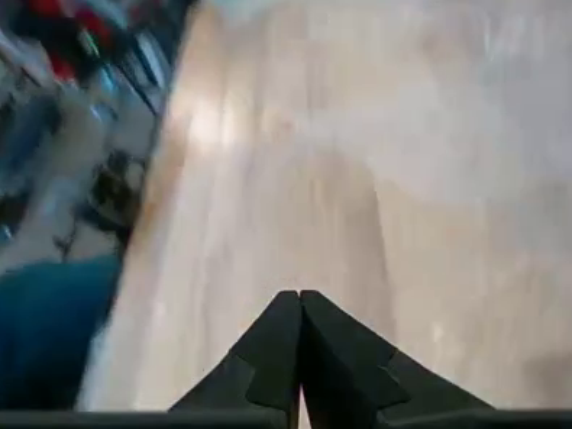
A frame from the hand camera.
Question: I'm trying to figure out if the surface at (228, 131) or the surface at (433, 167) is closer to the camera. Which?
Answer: the surface at (433, 167)

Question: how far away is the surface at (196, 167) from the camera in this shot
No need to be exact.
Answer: 397mm

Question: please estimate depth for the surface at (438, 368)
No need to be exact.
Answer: 181mm

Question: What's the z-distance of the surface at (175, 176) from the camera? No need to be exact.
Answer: 414mm

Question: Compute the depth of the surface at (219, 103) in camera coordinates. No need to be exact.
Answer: 443mm

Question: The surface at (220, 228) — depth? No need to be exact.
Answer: 324mm

